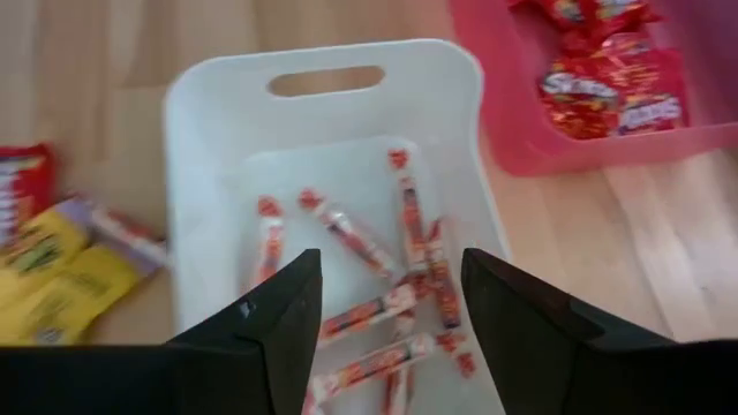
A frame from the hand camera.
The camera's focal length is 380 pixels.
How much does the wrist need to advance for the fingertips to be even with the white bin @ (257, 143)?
About 12 centimetres.
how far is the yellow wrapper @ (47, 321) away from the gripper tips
About 17 centimetres.
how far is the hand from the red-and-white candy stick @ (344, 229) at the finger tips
About 10 centimetres.
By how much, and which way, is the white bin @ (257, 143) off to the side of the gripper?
Left: 7 centimetres.
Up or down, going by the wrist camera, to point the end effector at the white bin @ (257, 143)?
Up.
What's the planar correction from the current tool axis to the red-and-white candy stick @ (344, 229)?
Left: 2 centimetres / down: 3 centimetres.
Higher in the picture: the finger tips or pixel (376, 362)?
The finger tips.
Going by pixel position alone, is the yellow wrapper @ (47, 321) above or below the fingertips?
Below.
